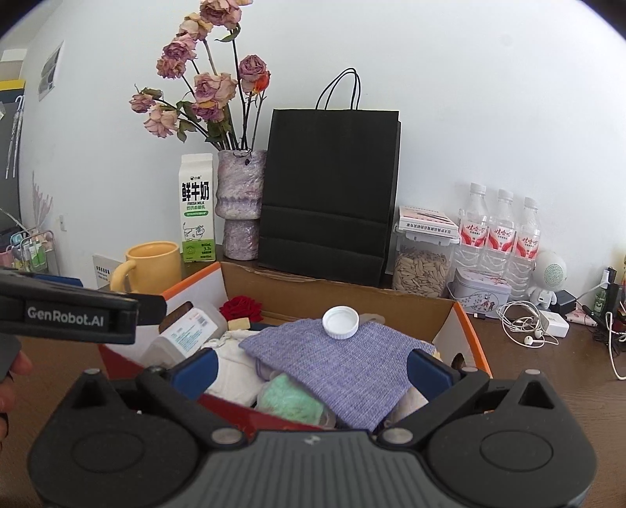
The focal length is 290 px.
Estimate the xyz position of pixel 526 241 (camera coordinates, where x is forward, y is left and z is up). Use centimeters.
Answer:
(45.4, -41.5, 7.9)

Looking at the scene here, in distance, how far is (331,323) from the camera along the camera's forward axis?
24.1cm

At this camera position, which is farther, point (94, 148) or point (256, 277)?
point (94, 148)

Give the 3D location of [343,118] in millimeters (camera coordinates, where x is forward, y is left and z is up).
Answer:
(459, -53, 291)

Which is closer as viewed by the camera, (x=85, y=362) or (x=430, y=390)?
(x=430, y=390)

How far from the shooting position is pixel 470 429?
2.06 inches

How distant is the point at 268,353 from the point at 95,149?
1.233m

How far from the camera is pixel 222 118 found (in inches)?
18.51

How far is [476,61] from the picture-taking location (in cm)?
40.4

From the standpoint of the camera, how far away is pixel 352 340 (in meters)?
0.232

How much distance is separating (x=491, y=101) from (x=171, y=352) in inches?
26.93

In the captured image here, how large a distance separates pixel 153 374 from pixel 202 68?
843 mm

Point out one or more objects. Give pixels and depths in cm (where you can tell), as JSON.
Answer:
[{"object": "orange-edged cardboard box", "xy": [470, 332], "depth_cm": 26.1}, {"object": "purple woven cloth", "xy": [344, 364], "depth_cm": 20.8}, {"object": "yellow mug", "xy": [151, 268], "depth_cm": 39.3}, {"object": "clear plastic jar", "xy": [184, 332]}, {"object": "white cap", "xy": [340, 321], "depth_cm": 24.1}]

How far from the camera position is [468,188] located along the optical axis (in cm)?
50.9

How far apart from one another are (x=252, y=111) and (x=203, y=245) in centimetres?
33.5

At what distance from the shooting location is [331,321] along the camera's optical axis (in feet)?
0.796

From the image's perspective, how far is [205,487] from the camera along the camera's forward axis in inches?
1.52

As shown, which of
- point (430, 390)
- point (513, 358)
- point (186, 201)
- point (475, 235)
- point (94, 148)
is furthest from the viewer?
point (94, 148)
